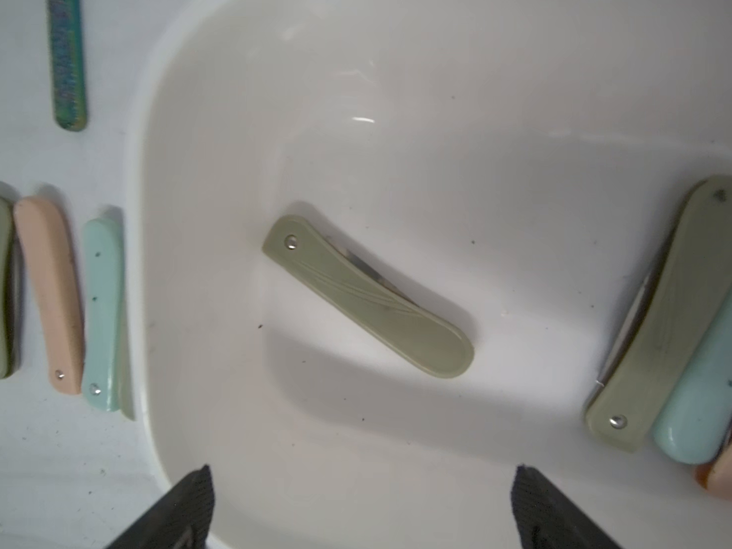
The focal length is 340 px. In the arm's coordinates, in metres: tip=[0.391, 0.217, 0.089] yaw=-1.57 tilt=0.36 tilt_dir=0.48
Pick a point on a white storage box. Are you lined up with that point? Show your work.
White storage box: at (144, 258)
Where the gripper would land: (388, 389)
Error right in the image ~ -0.068 m
Error up in the image ~ 0.060 m
Image right, in the arm's axes = (cos(yaw), sin(yaw)) = (cos(-1.57), sin(-1.57)) = (0.001, -1.000)
Image up, in the arm's axes = (-sin(yaw), cos(yaw)) = (1.000, 0.001)
Move = error right * image right + error up * image up = -0.068 * (0.001, -1.000) + 0.060 * (1.000, 0.001) = (0.060, 0.068) m
Target = tip + move = (0.391, 0.217) + (0.060, 0.068) = (0.451, 0.285) m
Distance to move = sqrt(0.060**2 + 0.068**2) = 0.091 m
Lined up (within 0.02 m)? 0.091 >= 0.02, so no
